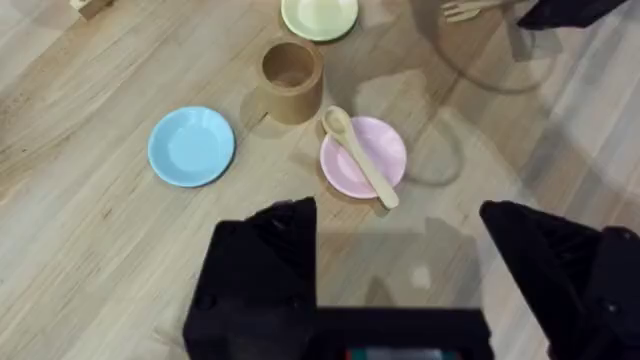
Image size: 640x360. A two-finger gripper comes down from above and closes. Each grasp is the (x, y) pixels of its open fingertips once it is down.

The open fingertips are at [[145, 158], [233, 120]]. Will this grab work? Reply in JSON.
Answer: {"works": true}

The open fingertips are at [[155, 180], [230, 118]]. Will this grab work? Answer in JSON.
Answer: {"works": true}

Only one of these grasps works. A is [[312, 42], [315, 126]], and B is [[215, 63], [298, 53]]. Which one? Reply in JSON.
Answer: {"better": "A", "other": "finger_hits_object"}

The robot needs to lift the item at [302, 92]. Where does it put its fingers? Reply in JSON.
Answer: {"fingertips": [[248, 88], [333, 79]]}

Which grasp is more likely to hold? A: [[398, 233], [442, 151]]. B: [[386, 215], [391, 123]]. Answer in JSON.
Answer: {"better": "B", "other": "misses"}

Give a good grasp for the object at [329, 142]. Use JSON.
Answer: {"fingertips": [[347, 203], [371, 115]]}

